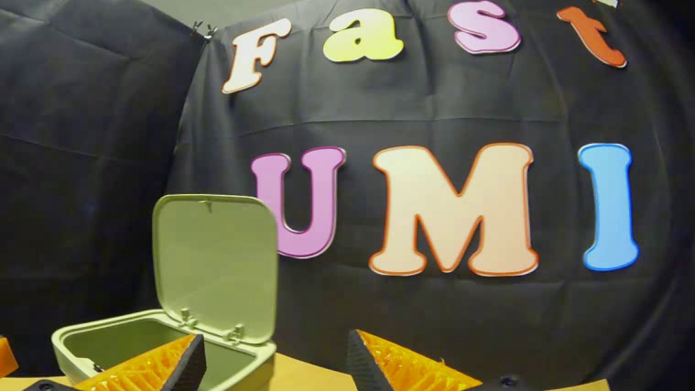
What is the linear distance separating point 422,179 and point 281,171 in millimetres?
394

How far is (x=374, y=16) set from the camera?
2.615ft

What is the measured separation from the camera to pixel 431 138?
2.204 ft

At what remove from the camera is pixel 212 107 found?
0.962m

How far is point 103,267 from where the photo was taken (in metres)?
0.665

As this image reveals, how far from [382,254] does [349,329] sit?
23.7cm

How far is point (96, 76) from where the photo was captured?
60.3 centimetres

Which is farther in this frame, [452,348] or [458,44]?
[458,44]

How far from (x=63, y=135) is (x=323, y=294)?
3.036 ft

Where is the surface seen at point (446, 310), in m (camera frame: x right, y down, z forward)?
(0.238, 0.287, 0.593)

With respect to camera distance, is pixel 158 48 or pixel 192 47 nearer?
pixel 158 48

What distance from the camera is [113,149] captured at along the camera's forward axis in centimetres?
70.4

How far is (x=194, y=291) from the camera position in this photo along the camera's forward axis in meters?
0.331

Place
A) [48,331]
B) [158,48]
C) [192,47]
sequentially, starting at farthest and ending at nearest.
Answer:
1. [192,47]
2. [158,48]
3. [48,331]

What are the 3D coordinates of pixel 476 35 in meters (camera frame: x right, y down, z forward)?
(0.406, -0.510, 0.666)

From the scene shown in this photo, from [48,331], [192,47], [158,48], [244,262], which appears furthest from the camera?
[192,47]

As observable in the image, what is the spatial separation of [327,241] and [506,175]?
47.3 centimetres

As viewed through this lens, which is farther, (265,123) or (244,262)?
(265,123)

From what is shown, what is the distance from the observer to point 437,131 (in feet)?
2.199

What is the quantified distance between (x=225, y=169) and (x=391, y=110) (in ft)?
1.867

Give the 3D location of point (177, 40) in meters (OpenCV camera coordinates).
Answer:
(-0.655, -0.752, 0.903)

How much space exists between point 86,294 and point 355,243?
859mm

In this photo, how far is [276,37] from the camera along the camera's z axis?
924 mm
